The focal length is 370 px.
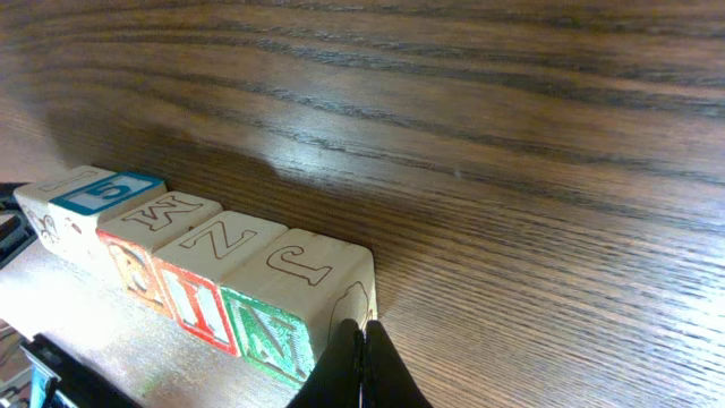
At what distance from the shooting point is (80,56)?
0.134 metres

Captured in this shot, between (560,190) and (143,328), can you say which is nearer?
(560,190)

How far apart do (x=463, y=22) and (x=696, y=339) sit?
0.076 meters

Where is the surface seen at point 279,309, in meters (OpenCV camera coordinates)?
(-0.019, 0.025, 0.087)

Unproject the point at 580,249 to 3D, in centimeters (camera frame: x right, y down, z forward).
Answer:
(4.5, 1.0, 7.5)

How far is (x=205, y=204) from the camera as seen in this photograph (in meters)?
0.131

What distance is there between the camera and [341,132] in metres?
0.091

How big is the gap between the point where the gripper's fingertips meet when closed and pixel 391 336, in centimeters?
2.6

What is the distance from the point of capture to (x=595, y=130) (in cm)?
6.4

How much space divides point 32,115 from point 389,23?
0.197 meters

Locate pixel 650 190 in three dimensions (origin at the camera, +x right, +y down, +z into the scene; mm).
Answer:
(51, -2, 64)

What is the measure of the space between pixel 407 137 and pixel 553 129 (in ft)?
0.097

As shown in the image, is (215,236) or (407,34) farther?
(215,236)

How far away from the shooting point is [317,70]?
0.285 feet

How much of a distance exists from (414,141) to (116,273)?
11.6cm

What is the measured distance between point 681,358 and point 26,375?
244.6cm

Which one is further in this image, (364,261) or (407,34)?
(364,261)

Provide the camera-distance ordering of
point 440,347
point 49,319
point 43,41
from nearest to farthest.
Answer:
point 440,347, point 43,41, point 49,319

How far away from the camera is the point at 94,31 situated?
0.405ft

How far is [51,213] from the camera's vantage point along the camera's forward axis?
137 millimetres

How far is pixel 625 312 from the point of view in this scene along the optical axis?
7.6cm

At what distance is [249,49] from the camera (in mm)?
94

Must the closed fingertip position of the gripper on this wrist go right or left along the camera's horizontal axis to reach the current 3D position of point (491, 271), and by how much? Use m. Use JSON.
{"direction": "right", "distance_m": 0.032}

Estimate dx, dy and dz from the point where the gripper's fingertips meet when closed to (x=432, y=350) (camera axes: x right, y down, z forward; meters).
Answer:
(0.022, 0.010, 0.016)

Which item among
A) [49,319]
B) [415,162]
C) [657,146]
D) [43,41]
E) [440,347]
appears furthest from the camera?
[49,319]

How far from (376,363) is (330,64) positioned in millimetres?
65

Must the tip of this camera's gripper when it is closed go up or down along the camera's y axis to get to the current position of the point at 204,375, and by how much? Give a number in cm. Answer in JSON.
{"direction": "down", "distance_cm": 7.0}
